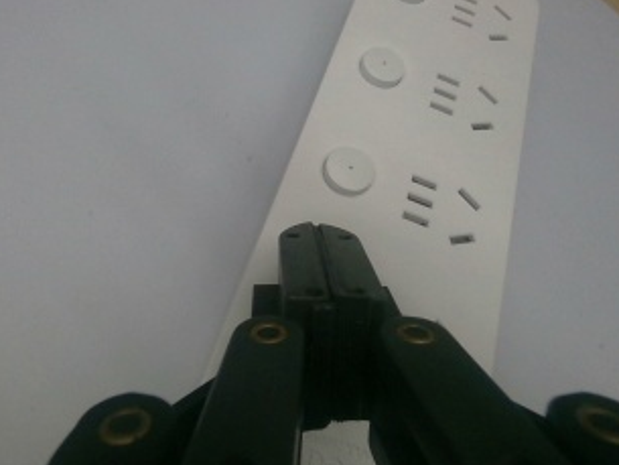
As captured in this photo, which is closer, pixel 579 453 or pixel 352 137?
pixel 579 453

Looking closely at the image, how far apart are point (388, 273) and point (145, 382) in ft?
0.25

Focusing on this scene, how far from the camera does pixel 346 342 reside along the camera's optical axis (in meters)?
0.08

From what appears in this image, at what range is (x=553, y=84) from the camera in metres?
0.22

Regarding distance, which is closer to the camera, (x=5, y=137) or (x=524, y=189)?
(x=5, y=137)

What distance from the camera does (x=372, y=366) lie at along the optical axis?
7.5 cm

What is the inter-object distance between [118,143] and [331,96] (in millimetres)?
76

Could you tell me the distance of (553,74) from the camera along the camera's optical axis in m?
0.23

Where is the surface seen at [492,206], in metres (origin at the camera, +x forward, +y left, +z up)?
(0.141, -0.055, 0.008)

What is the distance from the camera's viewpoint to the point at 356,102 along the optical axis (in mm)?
146

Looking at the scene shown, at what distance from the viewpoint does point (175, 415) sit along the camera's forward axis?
2.21 inches

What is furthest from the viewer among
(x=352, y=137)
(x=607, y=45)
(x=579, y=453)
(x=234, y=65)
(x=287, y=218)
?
(x=607, y=45)

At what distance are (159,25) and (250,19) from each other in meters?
0.04

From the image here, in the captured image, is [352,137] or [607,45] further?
[607,45]

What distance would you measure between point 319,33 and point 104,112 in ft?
0.33

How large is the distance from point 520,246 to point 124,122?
6.15 inches

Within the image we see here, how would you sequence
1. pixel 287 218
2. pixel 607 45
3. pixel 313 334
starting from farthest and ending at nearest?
pixel 607 45, pixel 287 218, pixel 313 334

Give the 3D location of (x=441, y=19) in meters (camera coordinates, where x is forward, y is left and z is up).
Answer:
(0.170, -0.049, 0.079)

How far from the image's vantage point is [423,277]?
125 mm

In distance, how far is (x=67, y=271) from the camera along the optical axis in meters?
0.13

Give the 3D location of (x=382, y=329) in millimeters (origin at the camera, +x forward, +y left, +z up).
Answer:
(73, -12, -16)

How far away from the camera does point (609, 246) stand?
0.19m

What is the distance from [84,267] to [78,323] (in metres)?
0.02
